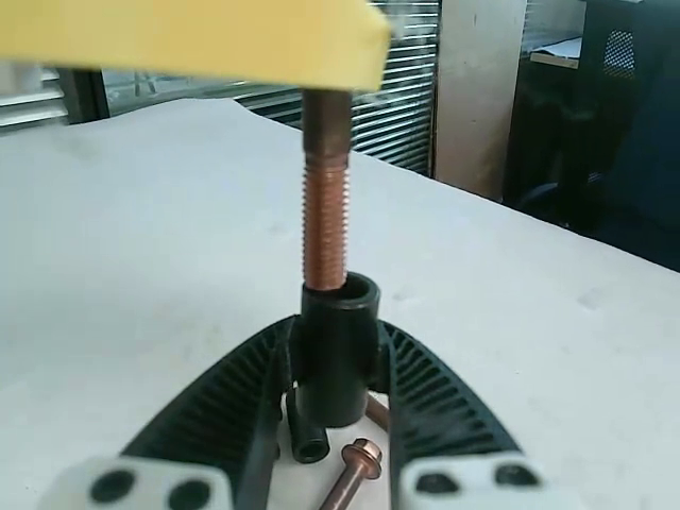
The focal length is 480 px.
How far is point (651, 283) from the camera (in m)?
0.397
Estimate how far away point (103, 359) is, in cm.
29.8
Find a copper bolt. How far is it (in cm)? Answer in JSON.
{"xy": [326, 108], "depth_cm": 11.3}
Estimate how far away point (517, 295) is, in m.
0.371
